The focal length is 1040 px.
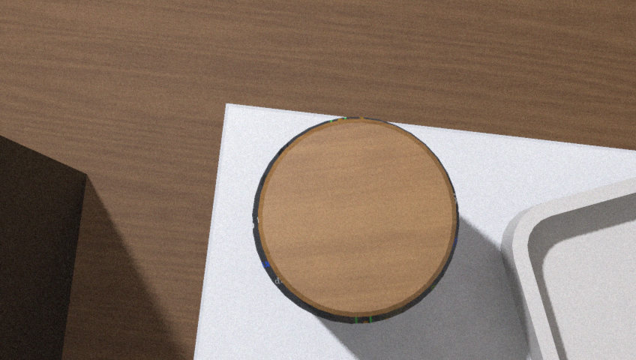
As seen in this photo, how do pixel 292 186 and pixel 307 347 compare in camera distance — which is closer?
pixel 292 186

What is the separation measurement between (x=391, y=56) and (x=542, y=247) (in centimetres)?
83.3

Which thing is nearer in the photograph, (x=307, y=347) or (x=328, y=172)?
(x=328, y=172)

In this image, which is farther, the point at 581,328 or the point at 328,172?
the point at 581,328

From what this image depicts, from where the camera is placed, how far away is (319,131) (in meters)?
0.432

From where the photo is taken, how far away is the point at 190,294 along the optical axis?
1335 millimetres

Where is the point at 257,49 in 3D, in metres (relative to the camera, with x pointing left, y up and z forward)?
(0.079, 0.171, 1.365)

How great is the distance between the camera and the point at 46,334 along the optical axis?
1.240m

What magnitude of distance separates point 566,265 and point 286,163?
19.8 cm

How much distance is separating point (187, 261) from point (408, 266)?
0.938 m

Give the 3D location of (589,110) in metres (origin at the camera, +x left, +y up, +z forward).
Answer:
(-0.352, 0.090, 1.357)

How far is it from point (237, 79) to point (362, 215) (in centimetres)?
95.3

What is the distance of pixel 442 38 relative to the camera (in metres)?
1.366

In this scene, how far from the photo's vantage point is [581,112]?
4.452 ft

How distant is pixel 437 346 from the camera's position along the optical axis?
553 millimetres

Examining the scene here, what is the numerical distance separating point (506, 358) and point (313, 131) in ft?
0.640

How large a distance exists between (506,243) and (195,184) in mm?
847

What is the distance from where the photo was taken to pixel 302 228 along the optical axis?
42.8cm

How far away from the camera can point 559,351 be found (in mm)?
550

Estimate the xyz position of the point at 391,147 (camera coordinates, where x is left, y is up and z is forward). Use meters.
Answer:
(-0.030, 0.013, 0.431)

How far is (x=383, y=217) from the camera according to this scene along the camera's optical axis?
428 millimetres
